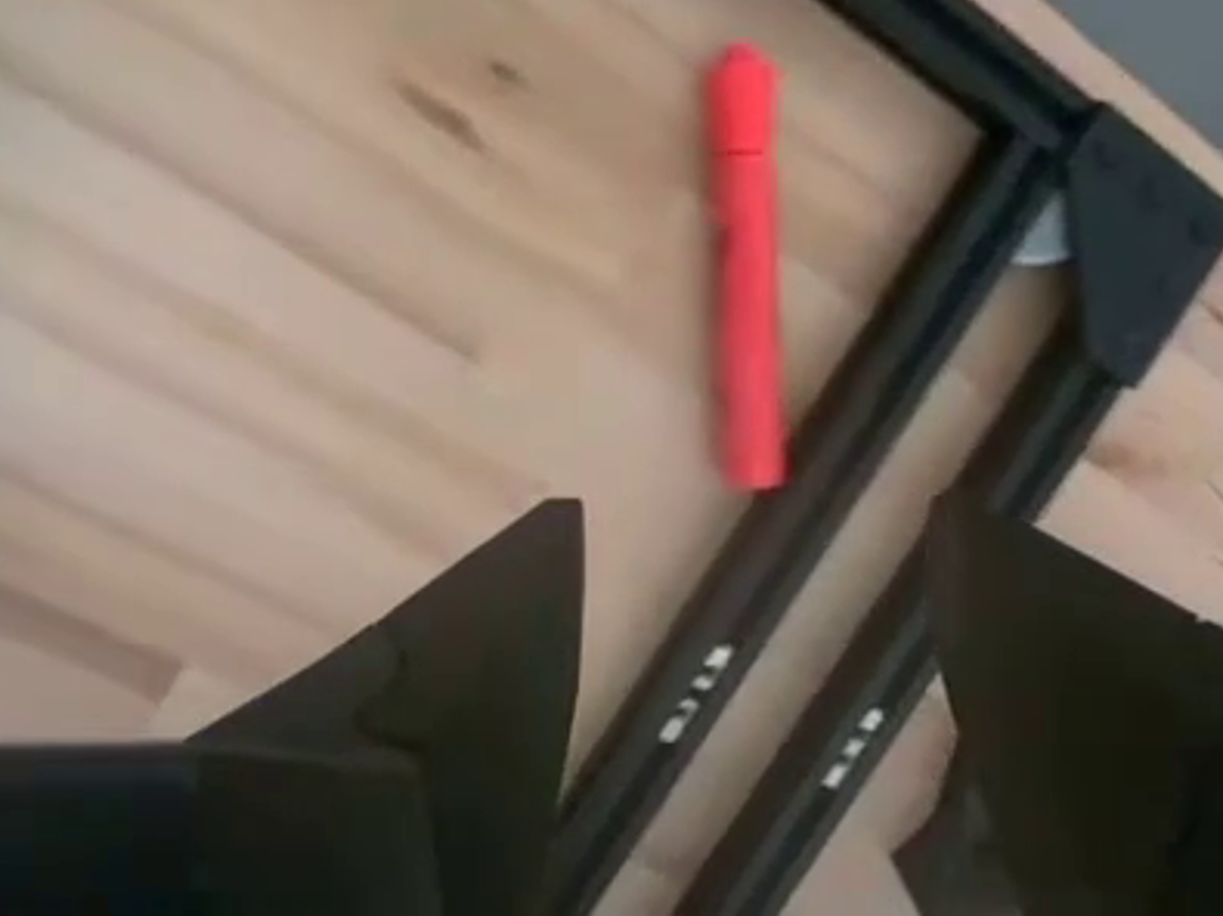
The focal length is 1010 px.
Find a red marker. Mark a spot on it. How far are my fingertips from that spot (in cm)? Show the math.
Where the fingertips would meet: pixel (764, 536), depth ≈ 10.9 cm
Red marker: pixel (744, 267), depth ≈ 27.7 cm
Ahead = object depth - fingertip depth = 27.7 - 10.9 = 16.8 cm
Right of the fingertips ≈ 1.1 cm
Down from the fingertips ≈ -4.6 cm
Distance = √(ahead² + right² + down²) = √(16.8² + 1.1² + (-4.6)²) = 17.5 cm
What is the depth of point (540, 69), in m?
0.268
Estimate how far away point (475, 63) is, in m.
0.264
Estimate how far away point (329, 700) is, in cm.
6.2
